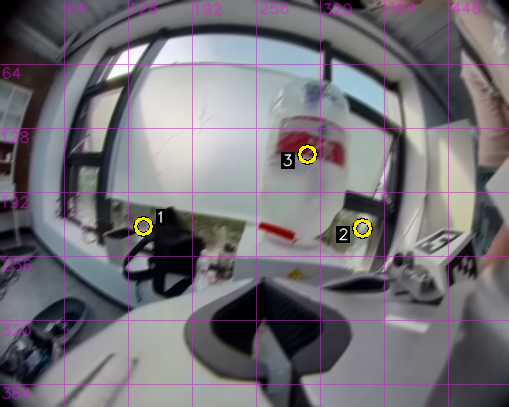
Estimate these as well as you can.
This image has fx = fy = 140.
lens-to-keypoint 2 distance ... 116 cm
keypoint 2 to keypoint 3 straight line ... 135 cm
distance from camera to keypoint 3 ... 29 cm
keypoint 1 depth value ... 102 cm
